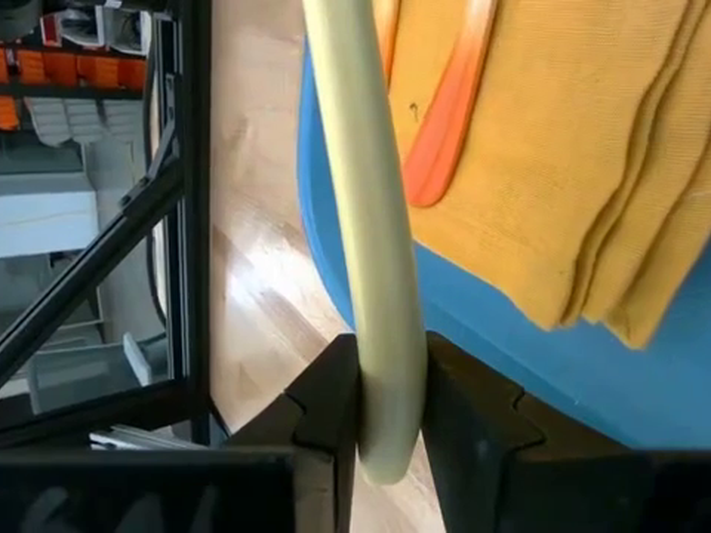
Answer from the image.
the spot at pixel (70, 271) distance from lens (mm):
342
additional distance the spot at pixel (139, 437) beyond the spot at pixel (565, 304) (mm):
289
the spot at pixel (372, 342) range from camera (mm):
88
